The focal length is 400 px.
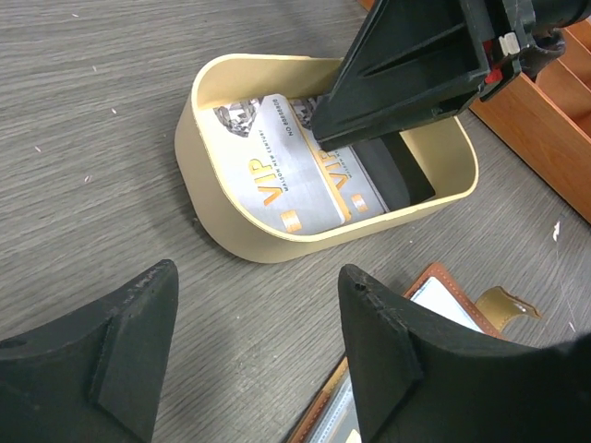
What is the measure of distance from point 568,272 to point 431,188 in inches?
7.04

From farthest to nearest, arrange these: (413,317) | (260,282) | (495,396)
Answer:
1. (260,282)
2. (413,317)
3. (495,396)

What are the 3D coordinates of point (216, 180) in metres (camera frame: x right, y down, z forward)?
(-0.032, -0.017, 0.162)

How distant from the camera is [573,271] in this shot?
362 millimetres

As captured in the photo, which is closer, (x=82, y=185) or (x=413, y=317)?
(x=413, y=317)

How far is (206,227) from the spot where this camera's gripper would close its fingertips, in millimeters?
49

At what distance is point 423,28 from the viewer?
0.618 feet

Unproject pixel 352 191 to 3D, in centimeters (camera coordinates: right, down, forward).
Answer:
(3.3, -1.8, 23.7)

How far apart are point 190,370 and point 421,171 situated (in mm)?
195

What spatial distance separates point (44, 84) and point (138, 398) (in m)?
0.164

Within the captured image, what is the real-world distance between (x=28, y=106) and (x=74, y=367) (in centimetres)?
16.3

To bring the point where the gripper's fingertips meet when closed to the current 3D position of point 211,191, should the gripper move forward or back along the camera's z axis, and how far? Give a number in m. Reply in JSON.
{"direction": "forward", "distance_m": 0.020}

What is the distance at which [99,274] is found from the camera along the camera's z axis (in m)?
0.165

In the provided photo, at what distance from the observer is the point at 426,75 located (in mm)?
190

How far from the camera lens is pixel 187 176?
0.182m

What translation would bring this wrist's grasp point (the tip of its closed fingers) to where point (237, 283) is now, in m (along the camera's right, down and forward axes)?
(-0.014, 0.012, 0.047)

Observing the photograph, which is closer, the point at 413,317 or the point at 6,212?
the point at 413,317

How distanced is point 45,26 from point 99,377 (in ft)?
0.666

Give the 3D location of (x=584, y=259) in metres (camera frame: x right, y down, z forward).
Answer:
(0.261, 0.035, 0.380)

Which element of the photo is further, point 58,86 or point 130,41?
point 130,41

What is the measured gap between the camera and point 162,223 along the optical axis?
0.617ft

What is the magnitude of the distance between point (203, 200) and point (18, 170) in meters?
0.081

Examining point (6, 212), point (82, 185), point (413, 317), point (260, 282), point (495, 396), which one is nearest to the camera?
point (495, 396)

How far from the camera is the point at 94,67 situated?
20.2 cm

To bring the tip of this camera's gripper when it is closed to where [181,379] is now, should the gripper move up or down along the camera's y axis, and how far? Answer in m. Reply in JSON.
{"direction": "down", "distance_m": 0.049}

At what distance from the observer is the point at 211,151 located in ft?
0.533

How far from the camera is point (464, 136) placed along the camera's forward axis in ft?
0.859
